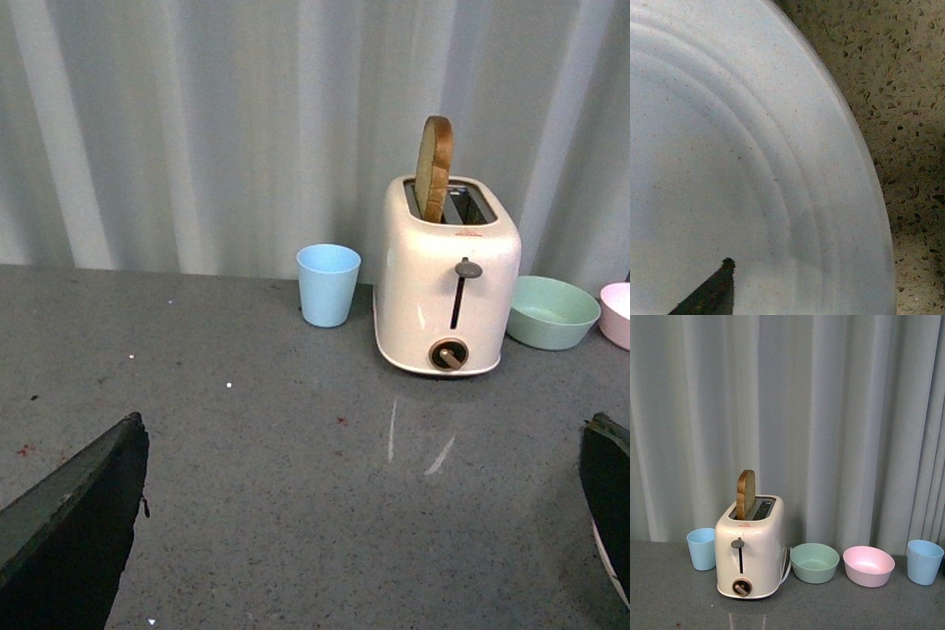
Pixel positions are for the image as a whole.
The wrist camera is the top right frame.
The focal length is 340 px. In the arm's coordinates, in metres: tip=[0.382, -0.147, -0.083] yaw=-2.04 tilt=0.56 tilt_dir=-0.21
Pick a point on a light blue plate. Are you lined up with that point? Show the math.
Light blue plate: pixel (661, 160)
Going straight down, the gripper lands at: (836, 273)
Gap right in the picture ≈ -0.061 m
Gap up in the picture ≈ 0.035 m
Picture right, in the arm's axes = (cos(yaw), sin(yaw)) = (cos(-2.04), sin(-2.04)) = (-0.452, -0.892)
Picture up, in the arm's axes = (-sin(yaw), cos(yaw)) = (0.892, -0.452)
Move = gap right × picture right + gap up × picture up = -0.061 × (-0.452, -0.892) + 0.035 × (0.892, -0.452) = (0.059, 0.039) m
New position = tip + move = (0.382, -0.147) + (0.059, 0.039) = (0.441, -0.108) m
Length of the move = √(0.059² + 0.039²) = 0.071 m
Lined up (within 0.02 m)? 0.071 ≥ 0.02, so no
